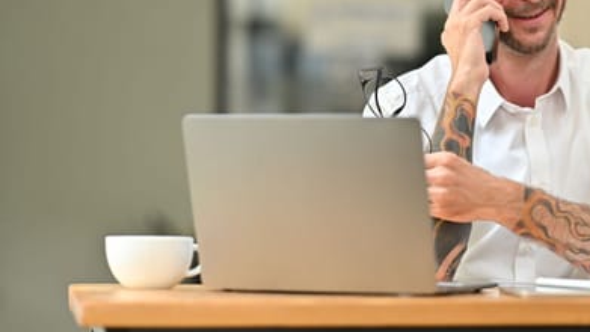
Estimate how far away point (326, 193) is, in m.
3.851
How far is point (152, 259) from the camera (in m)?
4.023
